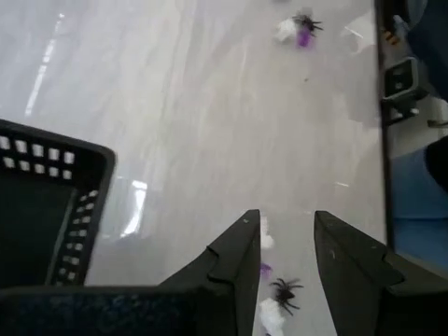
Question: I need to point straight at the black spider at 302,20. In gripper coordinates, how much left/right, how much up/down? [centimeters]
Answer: 3.4 right and 9.8 up

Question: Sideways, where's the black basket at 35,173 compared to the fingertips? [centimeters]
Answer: 14.0 left

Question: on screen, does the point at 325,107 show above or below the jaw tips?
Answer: above

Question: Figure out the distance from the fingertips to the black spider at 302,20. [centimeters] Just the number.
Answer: 28.8

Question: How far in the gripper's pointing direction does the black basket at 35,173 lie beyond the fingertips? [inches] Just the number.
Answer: 2.6

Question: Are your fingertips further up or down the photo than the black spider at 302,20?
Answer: down

